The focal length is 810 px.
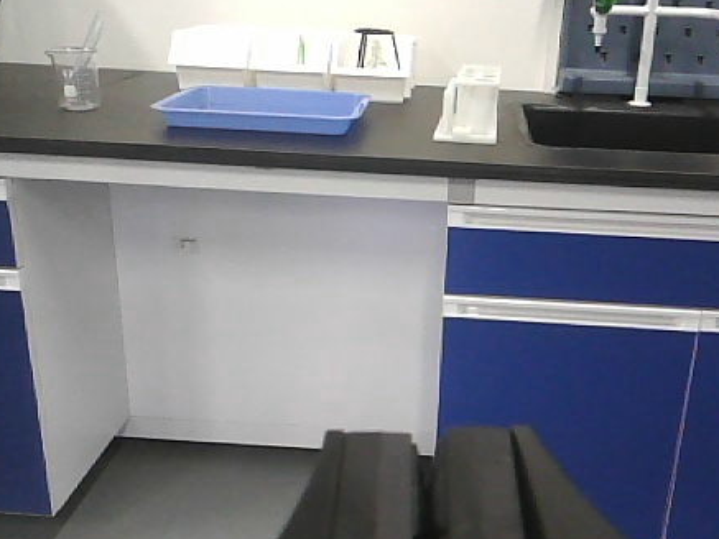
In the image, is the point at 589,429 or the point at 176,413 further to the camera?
the point at 176,413

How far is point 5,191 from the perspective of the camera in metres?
1.290

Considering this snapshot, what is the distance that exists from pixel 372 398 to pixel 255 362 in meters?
0.258

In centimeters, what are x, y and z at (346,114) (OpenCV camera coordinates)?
(-2.3, -28.1, 148.2)

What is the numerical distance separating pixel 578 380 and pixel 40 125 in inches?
36.47

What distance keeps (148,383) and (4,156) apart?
0.683 meters

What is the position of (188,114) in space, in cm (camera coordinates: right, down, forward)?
(-26.5, -24.3, 130.4)

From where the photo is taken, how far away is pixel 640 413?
4.160 ft

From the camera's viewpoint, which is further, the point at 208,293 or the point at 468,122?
the point at 208,293

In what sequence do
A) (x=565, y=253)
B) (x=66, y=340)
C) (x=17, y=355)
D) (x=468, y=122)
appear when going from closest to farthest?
(x=565, y=253), (x=468, y=122), (x=17, y=355), (x=66, y=340)

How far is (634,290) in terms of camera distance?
1.202 m

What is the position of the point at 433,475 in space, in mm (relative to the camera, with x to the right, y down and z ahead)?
(9, 26, 101)

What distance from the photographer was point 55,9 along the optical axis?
1932mm

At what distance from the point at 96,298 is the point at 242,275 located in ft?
0.910

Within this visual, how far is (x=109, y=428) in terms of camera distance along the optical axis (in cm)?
173.5

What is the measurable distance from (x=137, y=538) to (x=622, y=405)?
3.022 ft

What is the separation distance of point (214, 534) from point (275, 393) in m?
0.318

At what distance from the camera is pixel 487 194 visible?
1180 mm

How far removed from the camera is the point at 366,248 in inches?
63.80

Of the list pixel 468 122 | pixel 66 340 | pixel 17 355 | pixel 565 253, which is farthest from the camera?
pixel 66 340

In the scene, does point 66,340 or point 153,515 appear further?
point 153,515

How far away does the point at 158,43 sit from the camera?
192.3 cm

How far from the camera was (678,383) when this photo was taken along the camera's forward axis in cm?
124.2
